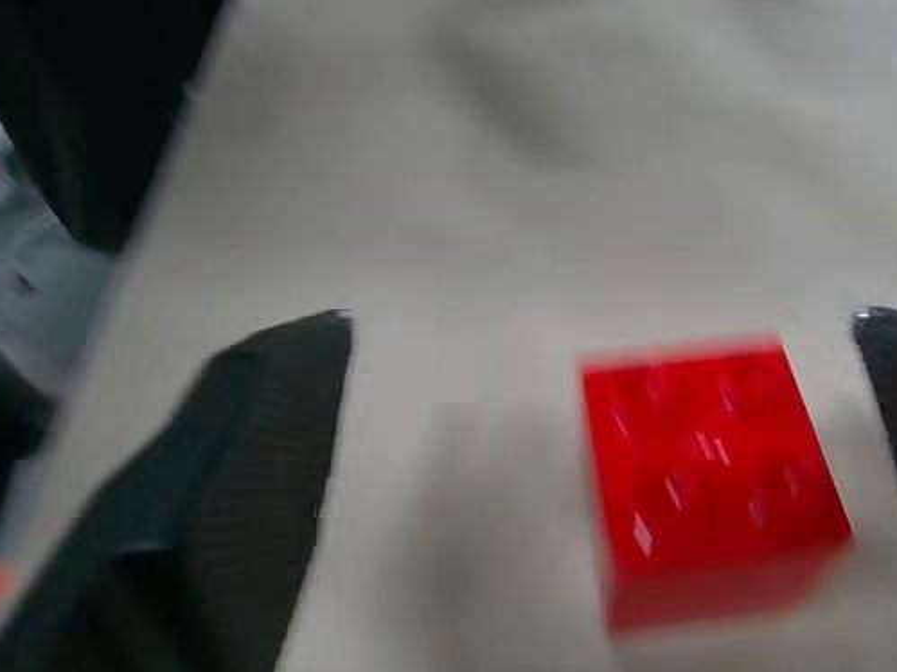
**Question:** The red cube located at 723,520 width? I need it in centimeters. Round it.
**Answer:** approx. 3 centimeters

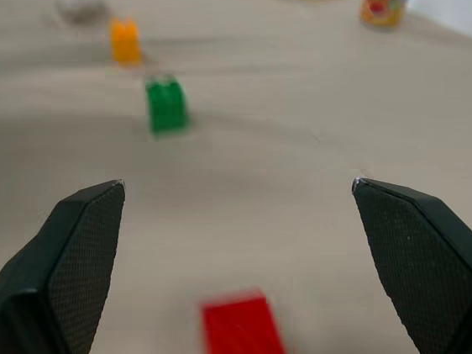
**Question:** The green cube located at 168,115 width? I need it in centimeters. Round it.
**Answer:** approx. 3 centimeters

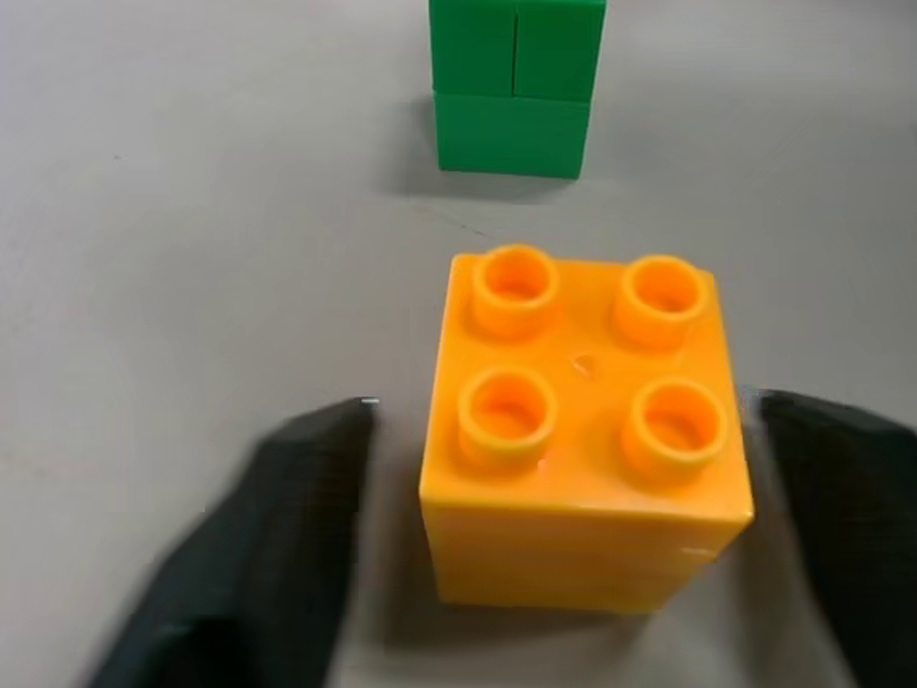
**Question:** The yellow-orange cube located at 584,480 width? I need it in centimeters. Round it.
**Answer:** approx. 4 centimeters

